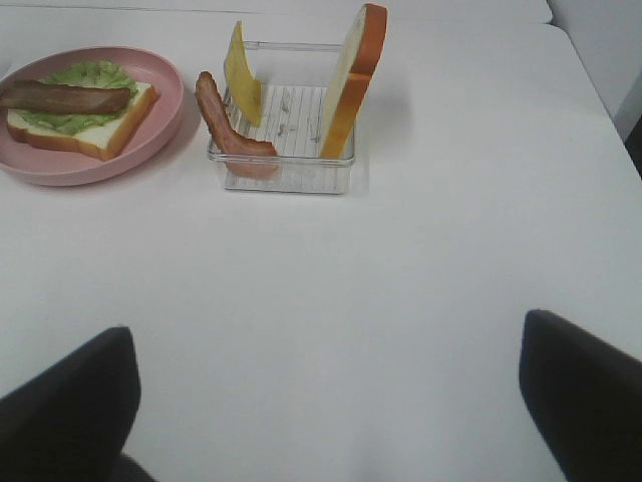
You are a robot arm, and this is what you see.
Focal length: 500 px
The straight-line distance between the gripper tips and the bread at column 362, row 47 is 34.6 cm.
